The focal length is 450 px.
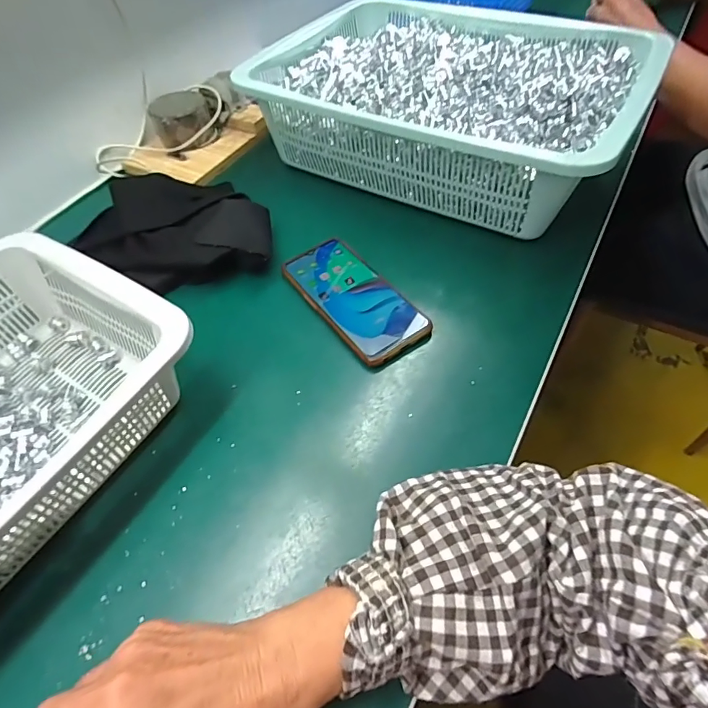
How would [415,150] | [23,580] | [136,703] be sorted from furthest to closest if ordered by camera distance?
[415,150], [23,580], [136,703]

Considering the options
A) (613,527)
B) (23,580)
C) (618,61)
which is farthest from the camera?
(618,61)

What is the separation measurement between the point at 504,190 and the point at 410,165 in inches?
4.10

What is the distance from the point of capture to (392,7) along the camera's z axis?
66.4 cm

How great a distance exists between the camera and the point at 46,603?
32.7cm

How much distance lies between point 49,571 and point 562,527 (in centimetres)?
35.5

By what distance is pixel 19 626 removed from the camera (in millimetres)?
318

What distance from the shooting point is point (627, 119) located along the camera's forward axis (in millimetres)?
438

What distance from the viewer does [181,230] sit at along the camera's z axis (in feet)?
1.589

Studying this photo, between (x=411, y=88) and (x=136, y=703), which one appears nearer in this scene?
(x=136, y=703)

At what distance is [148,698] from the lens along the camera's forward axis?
0.195m

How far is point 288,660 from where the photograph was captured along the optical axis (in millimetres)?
227

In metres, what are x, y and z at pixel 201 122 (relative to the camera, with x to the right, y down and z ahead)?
(-0.213, -0.323, 0.621)

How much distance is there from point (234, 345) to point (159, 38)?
3.952 ft

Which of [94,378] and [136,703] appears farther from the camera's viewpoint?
[94,378]

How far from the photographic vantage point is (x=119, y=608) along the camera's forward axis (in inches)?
12.03

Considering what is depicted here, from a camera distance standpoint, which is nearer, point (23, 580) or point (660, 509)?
point (660, 509)

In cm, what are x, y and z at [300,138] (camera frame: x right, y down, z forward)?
(-6.6, -26.4, 54.9)

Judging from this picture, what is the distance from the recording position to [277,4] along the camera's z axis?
48.51 inches

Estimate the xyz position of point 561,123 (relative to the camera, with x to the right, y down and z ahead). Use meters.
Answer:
(0.208, -0.232, 0.458)

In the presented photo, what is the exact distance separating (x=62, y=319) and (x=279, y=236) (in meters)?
0.263

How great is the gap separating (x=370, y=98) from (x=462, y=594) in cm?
49.6

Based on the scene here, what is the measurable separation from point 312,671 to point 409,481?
12.6 centimetres
